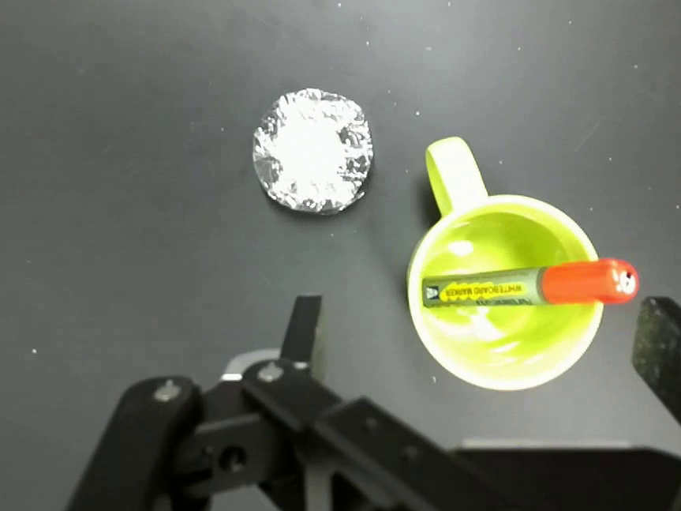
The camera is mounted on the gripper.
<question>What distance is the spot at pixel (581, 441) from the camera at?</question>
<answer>Looks like 34.5 cm.</answer>
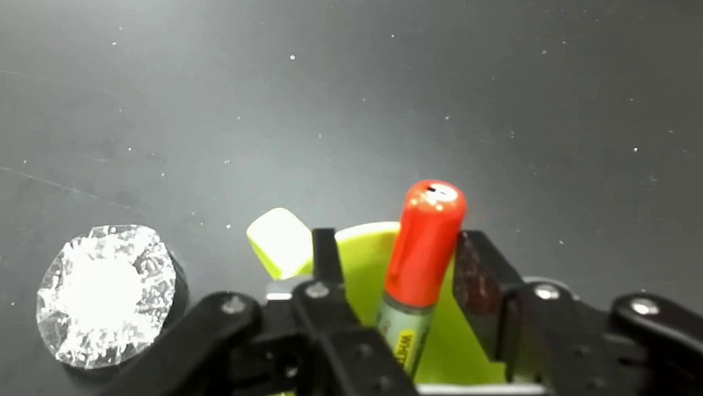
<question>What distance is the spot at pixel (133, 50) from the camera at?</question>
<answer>Looks like 35.3 cm.</answer>
